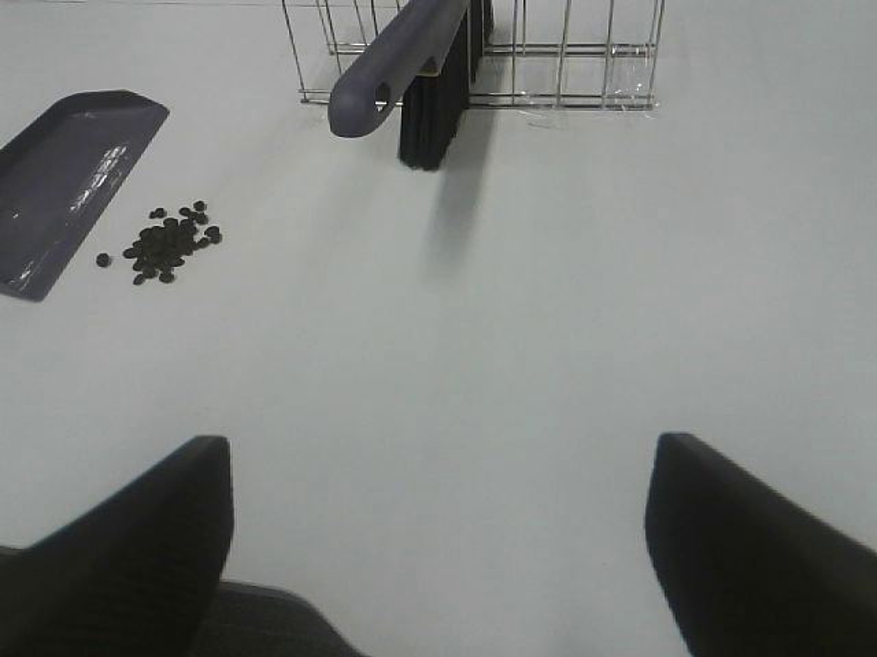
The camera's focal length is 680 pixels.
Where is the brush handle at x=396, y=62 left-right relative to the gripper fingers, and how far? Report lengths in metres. Looks like 0.017m to the left.
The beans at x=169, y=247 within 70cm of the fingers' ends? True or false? true
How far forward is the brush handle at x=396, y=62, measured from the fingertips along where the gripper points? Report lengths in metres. 0.298m ahead.
